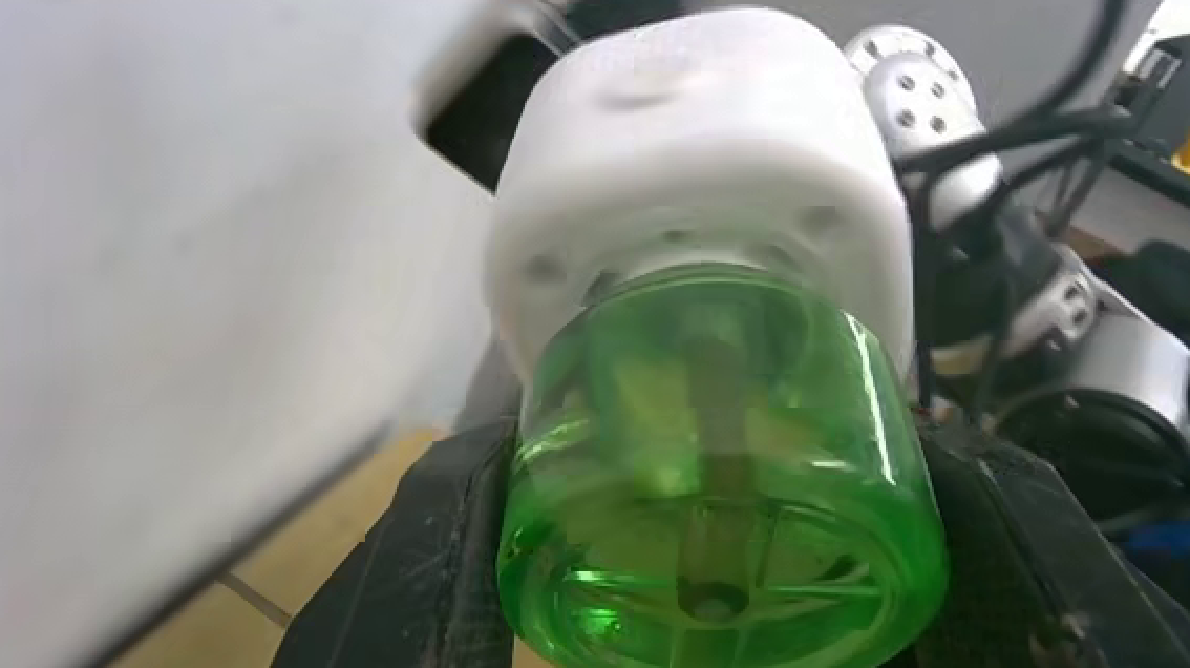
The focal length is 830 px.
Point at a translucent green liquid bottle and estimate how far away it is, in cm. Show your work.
Location: (725, 526)
Edge pixels: (513, 484), (928, 484)
Apparent size = 928 - 513 = 415 px
Real size ≈ 3.7 cm
Distance from the camera = focal length * real size / apparent size = 830 * 3.7 / 415 = 7.4 cm
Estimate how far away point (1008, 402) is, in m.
0.277
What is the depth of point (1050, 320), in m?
0.270
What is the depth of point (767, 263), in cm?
9.3
